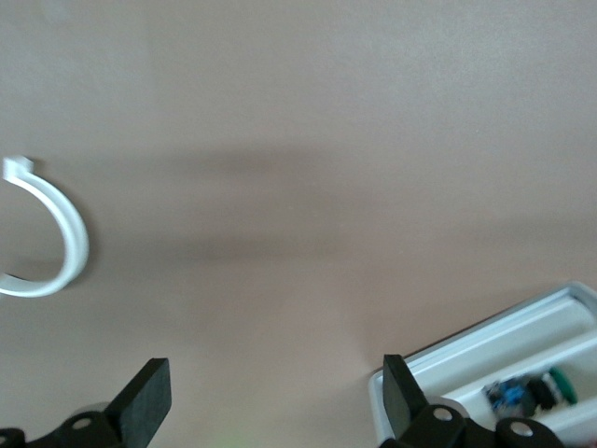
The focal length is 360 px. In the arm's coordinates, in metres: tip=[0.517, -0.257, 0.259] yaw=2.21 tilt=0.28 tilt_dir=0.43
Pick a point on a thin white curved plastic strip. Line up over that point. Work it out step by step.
Thin white curved plastic strip: pixel (20, 175)
Spot straight below the gripper: (305, 199)
Offset right in the picture: about -0.326 m
Offset up in the picture: about 0.033 m
Picture right, in the arm's axes = (cos(yaw), sin(yaw)) = (cos(2.21), sin(2.21)) = (-0.597, 0.803)
Picture up, in the arm's axes = (-sin(yaw), cos(yaw)) = (-0.803, -0.597)
Move = offset right * picture right + offset up * picture up = -0.326 * (-0.597, 0.803) + 0.033 * (-0.803, -0.597) = (0.168, -0.281) m
Target = tip + move = (0.517, -0.257) + (0.168, -0.281) = (0.685, -0.538) m
Length of the move = sqrt(0.168^2 + (-0.281)^2) = 0.327 m
Lined up before moving (within 0.02 m)? 0.327 >= 0.02, so no
